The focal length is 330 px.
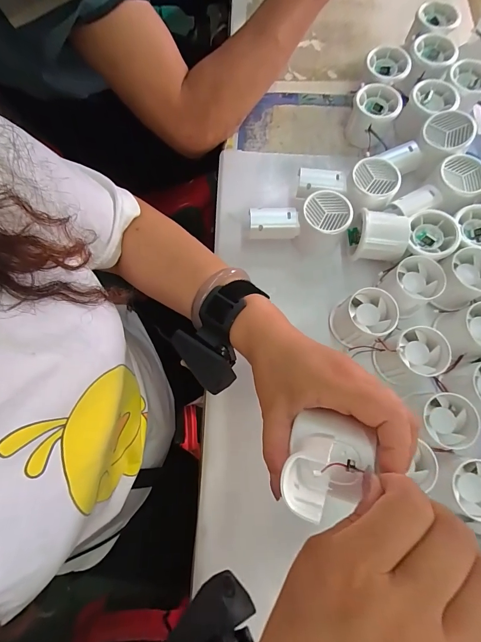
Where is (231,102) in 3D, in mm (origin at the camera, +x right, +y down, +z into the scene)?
(-13, -267, 407)

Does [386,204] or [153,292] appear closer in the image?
[153,292]

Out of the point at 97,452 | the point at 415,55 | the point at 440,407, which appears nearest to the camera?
the point at 97,452

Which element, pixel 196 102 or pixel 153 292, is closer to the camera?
pixel 153 292

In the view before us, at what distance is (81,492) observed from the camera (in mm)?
230

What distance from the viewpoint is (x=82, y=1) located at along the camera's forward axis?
1.025 feet

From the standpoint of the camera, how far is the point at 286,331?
0.258m

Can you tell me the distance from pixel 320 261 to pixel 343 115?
8.74 inches

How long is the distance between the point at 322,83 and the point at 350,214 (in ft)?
0.828

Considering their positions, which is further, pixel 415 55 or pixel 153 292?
pixel 415 55

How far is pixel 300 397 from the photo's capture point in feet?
0.754

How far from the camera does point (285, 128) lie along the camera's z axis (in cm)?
46.7

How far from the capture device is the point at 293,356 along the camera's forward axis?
24.3cm

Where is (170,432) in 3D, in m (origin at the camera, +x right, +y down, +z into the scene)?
(-0.097, 0.153, 0.448)

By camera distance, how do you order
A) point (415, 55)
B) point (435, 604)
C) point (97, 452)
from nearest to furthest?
1. point (435, 604)
2. point (97, 452)
3. point (415, 55)

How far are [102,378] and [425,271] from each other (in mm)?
342

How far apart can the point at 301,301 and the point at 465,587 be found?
0.305 metres

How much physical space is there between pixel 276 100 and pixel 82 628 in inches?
45.97

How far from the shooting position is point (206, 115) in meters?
0.407

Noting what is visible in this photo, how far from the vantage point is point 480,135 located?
48.5 cm

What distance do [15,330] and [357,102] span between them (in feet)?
1.506

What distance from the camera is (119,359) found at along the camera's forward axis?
0.264m

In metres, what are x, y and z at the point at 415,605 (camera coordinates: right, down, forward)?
(0.070, 0.116, 0.140)
